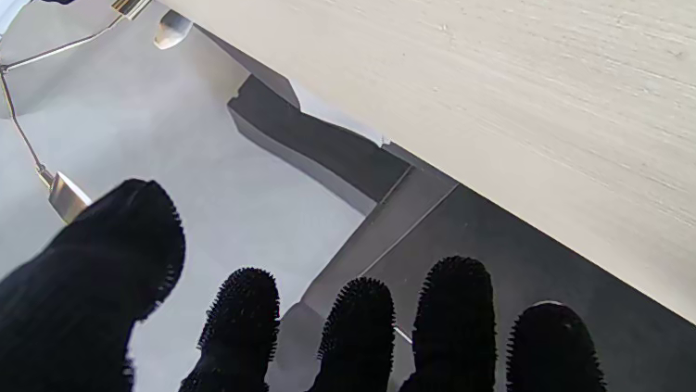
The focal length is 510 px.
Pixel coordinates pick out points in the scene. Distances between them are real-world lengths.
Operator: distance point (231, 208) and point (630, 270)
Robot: about 49.3 cm
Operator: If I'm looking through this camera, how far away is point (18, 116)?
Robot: about 86.2 cm
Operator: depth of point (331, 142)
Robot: about 71.8 cm
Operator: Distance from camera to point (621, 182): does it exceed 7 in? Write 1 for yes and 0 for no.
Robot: 1
